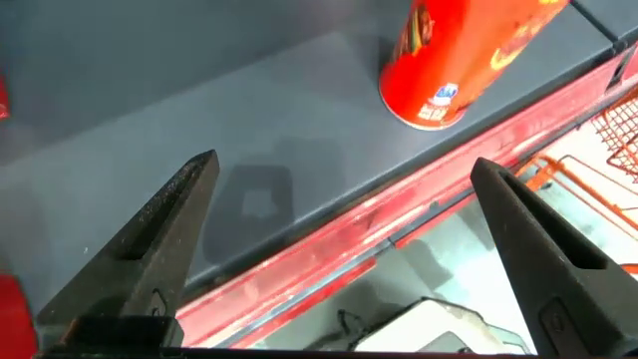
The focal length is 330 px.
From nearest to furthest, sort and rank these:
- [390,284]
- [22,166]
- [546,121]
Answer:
[22,166]
[546,121]
[390,284]

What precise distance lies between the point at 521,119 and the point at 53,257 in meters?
0.331

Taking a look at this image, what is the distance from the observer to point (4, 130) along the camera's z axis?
0.678 feet

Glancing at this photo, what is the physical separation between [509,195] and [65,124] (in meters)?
0.255

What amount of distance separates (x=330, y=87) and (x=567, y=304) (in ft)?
0.652

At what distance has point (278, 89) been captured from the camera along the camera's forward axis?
0.236 metres

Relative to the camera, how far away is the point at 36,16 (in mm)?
235

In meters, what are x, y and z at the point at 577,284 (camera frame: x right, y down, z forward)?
(0.061, 0.024, 0.076)

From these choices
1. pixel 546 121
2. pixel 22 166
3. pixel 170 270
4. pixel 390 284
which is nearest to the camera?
pixel 170 270

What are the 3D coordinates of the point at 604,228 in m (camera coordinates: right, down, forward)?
(1.151, 0.181, 1.300)

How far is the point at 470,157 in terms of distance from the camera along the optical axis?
0.241m

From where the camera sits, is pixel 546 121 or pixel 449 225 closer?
pixel 546 121

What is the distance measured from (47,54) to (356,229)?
248 millimetres

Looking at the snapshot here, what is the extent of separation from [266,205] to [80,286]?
0.460ft

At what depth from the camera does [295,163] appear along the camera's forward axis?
21.8 centimetres

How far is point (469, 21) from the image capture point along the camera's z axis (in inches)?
6.02

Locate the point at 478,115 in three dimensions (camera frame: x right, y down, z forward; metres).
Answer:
(0.120, -0.052, 0.243)

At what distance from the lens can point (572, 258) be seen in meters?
0.086

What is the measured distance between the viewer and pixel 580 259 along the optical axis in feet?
0.278

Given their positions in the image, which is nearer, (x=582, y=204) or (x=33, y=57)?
(x=33, y=57)

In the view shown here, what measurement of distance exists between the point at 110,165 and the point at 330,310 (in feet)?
3.396

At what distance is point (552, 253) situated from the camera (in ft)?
0.277
